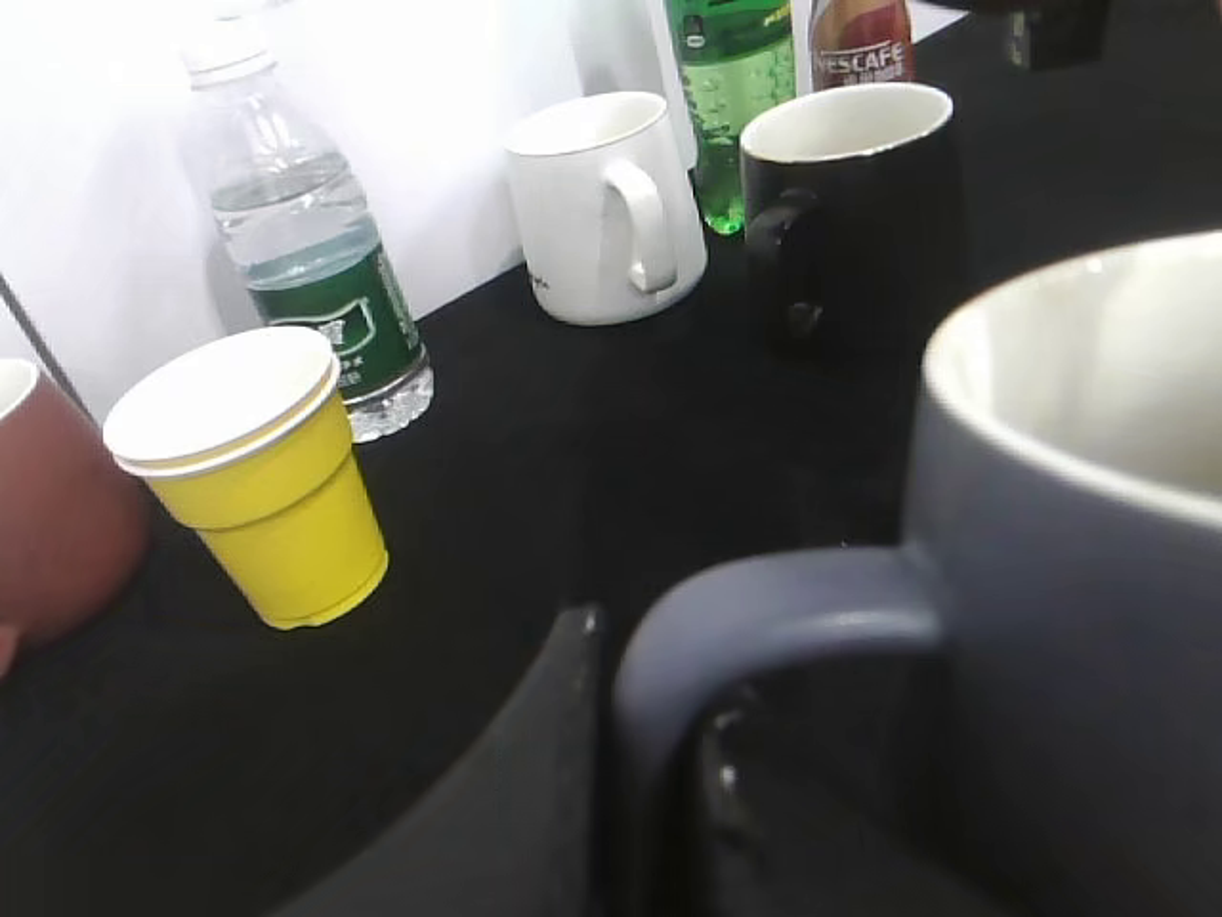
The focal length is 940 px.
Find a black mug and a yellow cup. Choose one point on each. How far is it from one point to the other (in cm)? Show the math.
Black mug: at (858, 191), depth ≈ 33.6 cm
Yellow cup: at (260, 478), depth ≈ 27.7 cm
Offset across the image ≈ 21.5 cm
Depth offset = 33.6 - 27.7 = 5.9 cm
Total distance = sqrt(offset across the image^2 + depth offset^2) = sqrt(21.5^2 + 5.9^2) = 22.3 cm
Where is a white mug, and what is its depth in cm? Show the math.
Position in the image: (600, 199)
Edge pixels: (515, 225), (693, 192)
Size in pixels = sqrt((693 - 515)^2 + (225 - 192)^2) = 181 px
Actual size ≈ 8.6 cm
Distance from the camera = focal length * actual size / size in pixels = 940 * 8.6 / 181 = 44.7 cm
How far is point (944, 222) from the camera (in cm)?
35.3
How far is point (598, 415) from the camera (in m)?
0.377
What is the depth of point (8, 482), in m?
0.314
